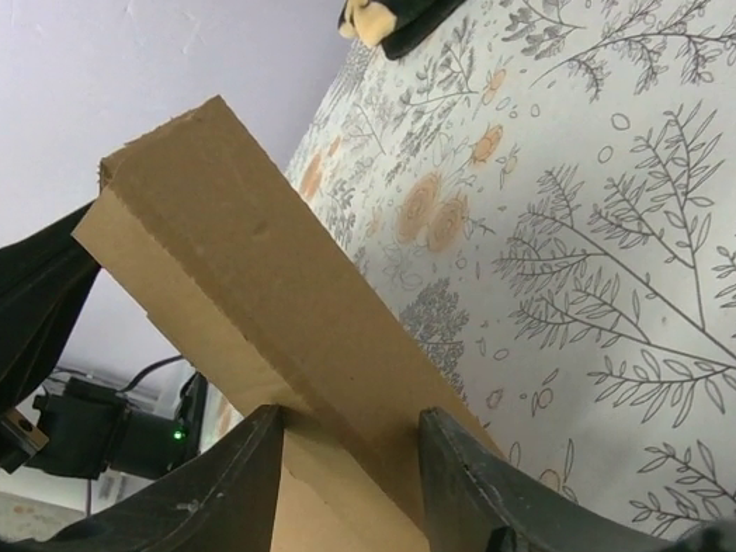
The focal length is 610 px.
Gripper needs to go left or right to reach the paper box at 200,228? Left.
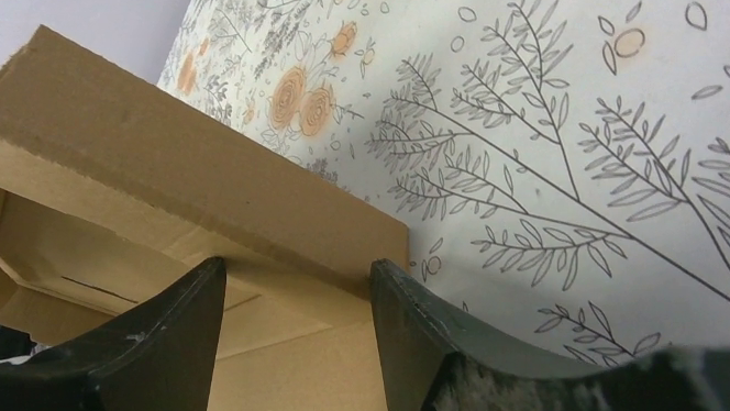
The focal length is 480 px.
Gripper needs to go left or right to reach the box at 121,189? Left.
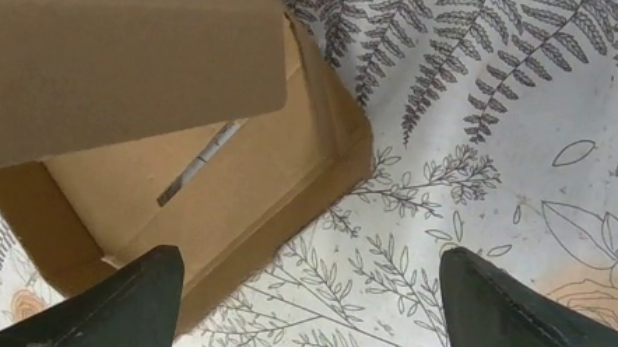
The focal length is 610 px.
Gripper needs to go left or right to reach the box at 87,214? Left.
